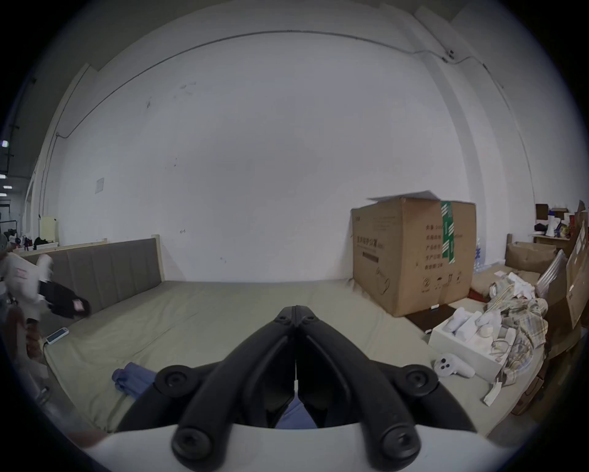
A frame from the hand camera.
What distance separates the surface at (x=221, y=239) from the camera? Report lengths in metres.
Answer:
1.167 metres.
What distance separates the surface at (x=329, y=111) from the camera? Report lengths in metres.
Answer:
1.113 metres.
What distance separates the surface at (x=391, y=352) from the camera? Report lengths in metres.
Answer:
0.395 metres.
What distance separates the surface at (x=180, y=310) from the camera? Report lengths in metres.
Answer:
0.684 metres.
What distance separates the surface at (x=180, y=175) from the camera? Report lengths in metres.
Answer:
1.130 metres.
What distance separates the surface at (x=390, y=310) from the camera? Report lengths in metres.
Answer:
0.634 metres.
